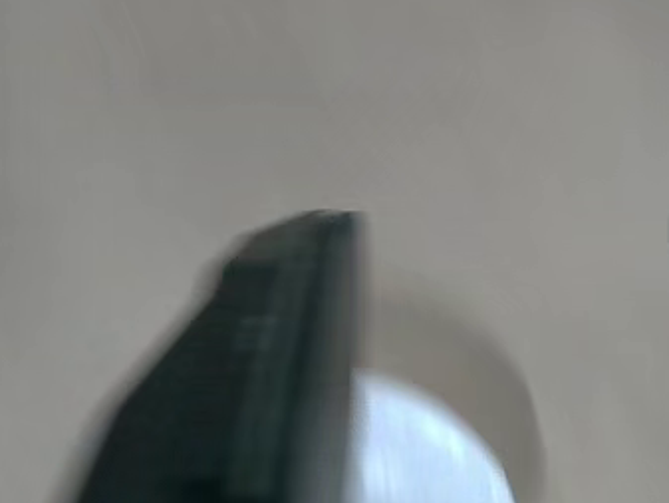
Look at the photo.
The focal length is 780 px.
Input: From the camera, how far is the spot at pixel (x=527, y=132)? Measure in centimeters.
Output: 12.8
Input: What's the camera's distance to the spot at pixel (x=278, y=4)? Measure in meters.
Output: 0.132
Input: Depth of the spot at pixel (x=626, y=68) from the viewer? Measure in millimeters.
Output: 126
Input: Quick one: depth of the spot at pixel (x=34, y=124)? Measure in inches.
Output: 5.4
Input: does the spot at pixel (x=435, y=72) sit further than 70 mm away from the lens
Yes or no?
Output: yes
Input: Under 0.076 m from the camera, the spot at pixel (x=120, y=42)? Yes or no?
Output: no
